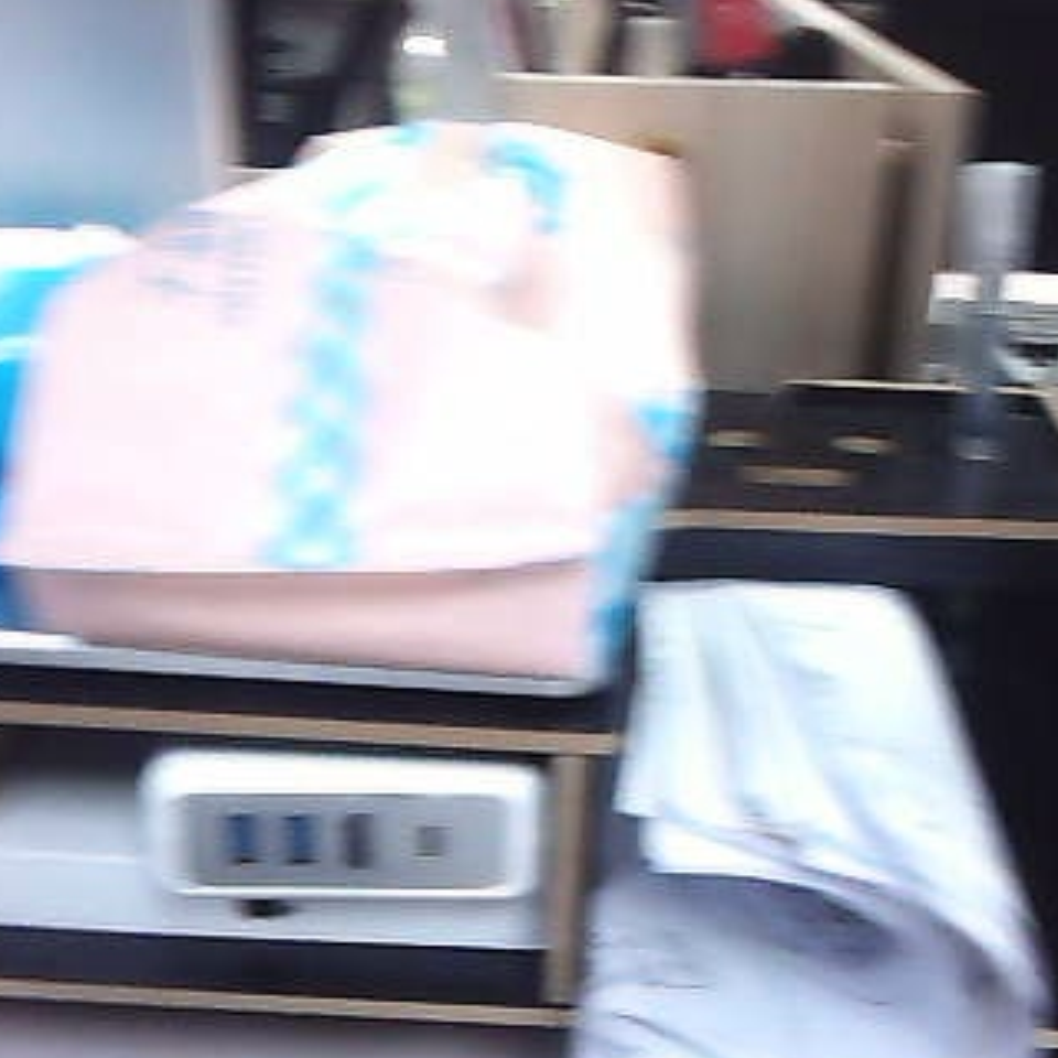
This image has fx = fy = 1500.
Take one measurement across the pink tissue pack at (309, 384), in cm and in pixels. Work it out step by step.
Real span ~ 14.0 cm
Edges: (34, 361), (693, 416)
Span in the image = sqrt((693 - 34)**2 + (416 - 361)**2) = 661 px
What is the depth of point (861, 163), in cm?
45.4
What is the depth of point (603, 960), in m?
0.29
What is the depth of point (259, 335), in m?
0.28
